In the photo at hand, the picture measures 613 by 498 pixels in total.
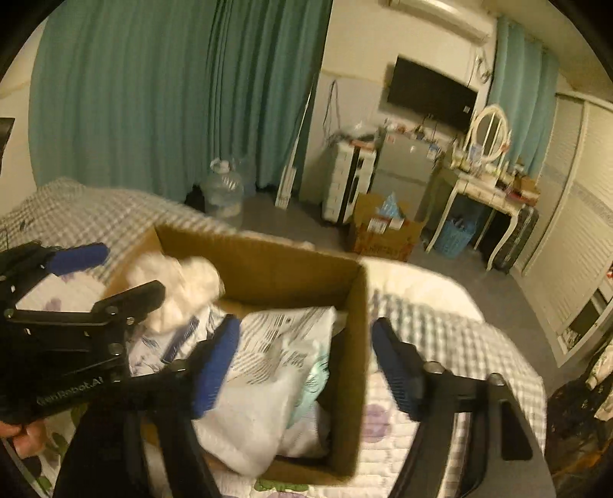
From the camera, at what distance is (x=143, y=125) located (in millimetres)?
987

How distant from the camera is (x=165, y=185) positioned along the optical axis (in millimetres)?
1425

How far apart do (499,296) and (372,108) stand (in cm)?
179.5

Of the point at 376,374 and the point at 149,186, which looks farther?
the point at 149,186

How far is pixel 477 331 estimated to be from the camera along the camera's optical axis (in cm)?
27.6

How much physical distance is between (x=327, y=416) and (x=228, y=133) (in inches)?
85.30

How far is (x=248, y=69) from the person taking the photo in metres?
1.465

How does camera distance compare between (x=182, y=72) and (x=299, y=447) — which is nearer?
(x=299, y=447)

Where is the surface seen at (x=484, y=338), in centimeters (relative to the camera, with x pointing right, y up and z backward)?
(26.9, -12.3, -26.4)

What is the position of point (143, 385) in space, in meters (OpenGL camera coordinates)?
(-0.059, -0.047, -0.061)

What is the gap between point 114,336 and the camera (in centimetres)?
7.3

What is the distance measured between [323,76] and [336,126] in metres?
0.439

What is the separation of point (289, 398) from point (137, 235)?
1.162 ft

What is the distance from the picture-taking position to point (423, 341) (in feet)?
0.852

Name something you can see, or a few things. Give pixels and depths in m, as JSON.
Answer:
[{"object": "cream cloth", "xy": [184, 287], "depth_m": 0.158}, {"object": "white bag", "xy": [268, 375], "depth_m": 0.138}]

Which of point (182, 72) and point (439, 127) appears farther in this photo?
point (439, 127)

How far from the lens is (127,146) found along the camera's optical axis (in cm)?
92.8

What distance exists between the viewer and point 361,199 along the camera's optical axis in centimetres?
152.8
